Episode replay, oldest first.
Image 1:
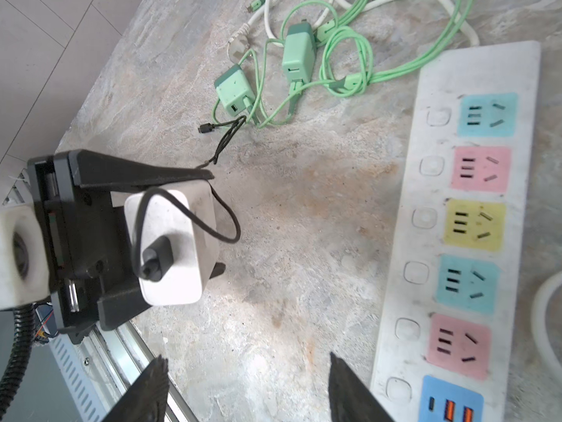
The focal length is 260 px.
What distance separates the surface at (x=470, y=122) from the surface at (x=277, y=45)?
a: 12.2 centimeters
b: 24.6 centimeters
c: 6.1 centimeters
b
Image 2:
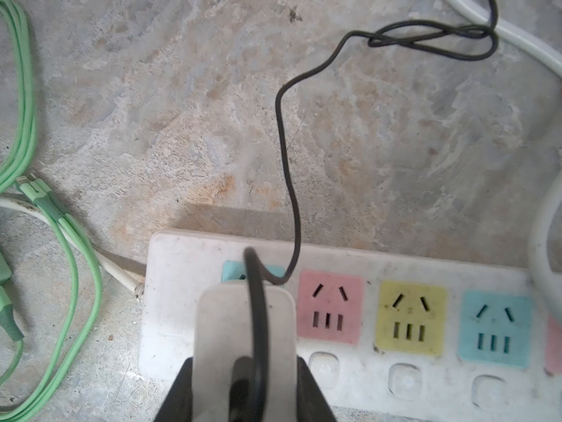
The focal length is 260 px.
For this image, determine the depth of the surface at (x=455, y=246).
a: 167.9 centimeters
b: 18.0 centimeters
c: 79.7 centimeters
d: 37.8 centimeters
b
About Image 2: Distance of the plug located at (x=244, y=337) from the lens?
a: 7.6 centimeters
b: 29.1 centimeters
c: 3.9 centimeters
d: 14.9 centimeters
a
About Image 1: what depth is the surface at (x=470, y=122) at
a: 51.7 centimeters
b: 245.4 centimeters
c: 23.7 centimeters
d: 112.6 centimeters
c
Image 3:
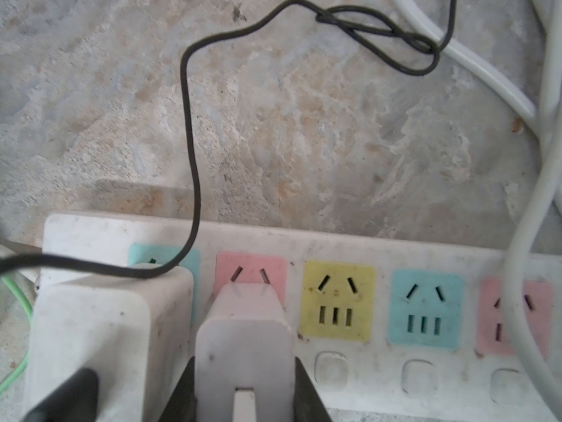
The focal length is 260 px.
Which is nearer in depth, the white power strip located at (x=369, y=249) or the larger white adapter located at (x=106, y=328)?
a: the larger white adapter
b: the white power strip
a
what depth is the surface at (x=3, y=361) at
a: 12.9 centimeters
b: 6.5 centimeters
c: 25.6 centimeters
a
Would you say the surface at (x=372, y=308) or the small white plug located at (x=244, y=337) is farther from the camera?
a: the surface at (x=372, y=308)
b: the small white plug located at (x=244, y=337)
a
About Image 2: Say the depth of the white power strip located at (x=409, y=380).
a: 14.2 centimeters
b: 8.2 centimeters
a
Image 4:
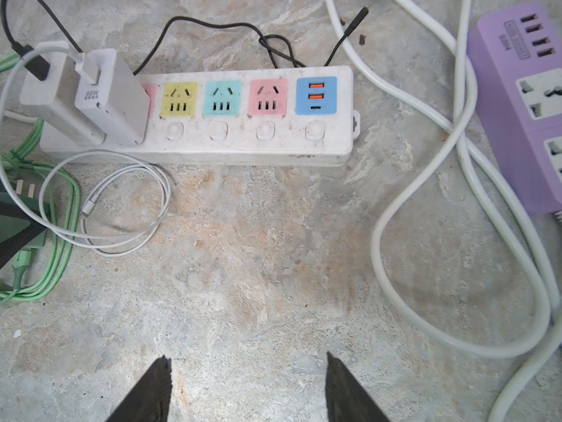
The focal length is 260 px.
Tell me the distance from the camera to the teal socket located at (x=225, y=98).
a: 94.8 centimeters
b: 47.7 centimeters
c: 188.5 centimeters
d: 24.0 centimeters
d
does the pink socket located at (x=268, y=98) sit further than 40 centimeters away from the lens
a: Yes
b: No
b
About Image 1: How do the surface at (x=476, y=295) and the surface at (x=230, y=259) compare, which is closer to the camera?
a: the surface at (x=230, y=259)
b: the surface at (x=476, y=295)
b
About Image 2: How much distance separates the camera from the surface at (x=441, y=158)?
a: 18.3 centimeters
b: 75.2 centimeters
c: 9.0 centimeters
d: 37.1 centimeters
a
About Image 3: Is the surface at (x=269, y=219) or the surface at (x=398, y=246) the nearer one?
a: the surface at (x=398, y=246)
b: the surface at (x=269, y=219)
a
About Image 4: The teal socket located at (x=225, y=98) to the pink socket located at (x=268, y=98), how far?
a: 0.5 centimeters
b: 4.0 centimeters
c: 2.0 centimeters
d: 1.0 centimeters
b
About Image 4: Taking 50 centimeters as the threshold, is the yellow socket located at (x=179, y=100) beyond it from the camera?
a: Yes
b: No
b
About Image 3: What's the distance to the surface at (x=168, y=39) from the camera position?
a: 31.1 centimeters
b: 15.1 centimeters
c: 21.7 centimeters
b
